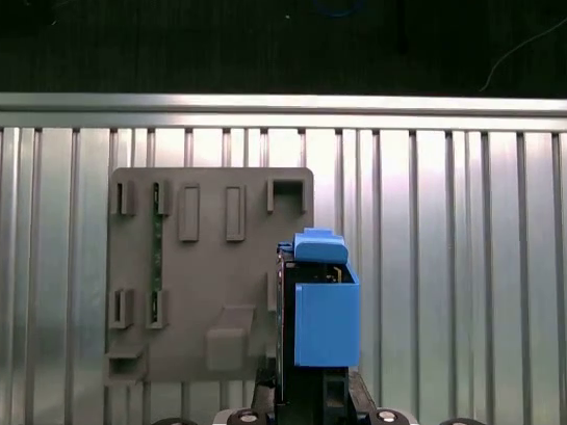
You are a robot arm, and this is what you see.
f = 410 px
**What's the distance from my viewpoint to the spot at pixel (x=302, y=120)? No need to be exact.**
Around 43 cm

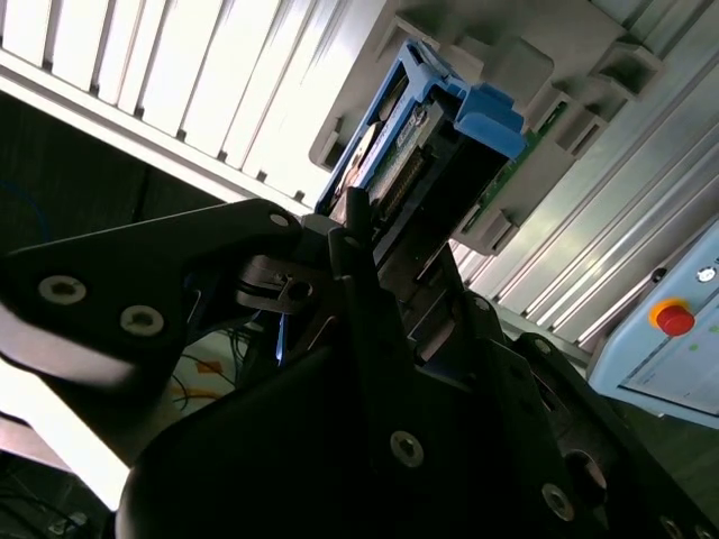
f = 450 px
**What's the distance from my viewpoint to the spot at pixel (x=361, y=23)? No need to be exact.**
Around 35 cm

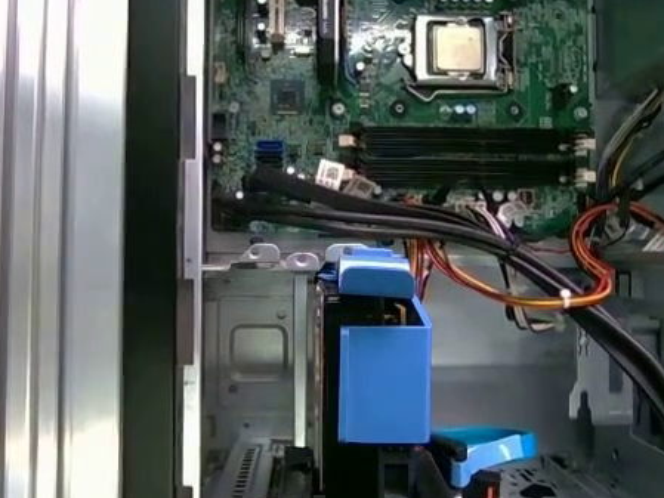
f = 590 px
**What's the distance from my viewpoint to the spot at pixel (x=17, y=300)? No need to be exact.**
Around 38 cm

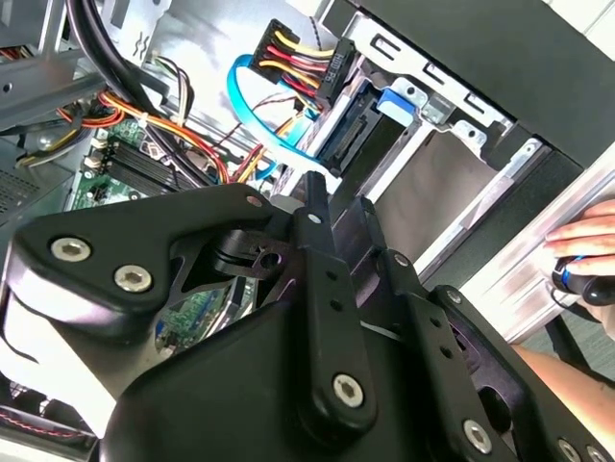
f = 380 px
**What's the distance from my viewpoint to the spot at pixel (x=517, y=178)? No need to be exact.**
Around 17 cm

